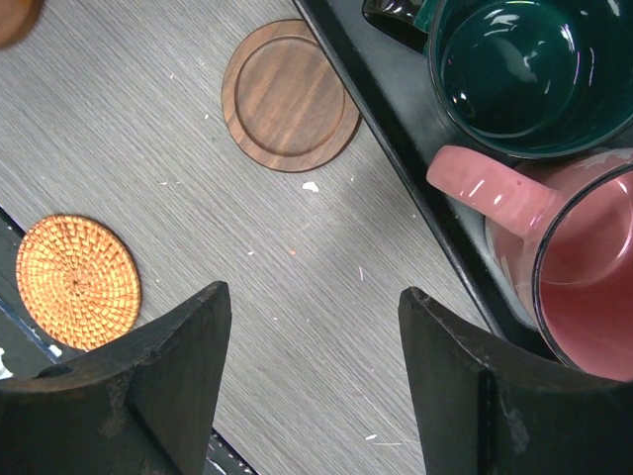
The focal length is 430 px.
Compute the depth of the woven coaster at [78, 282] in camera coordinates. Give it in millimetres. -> The depth is 327 millimeters.
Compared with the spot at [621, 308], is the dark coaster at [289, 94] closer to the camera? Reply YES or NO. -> NO
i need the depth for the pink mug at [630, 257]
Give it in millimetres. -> Roughly 233 millimeters from the viewpoint.
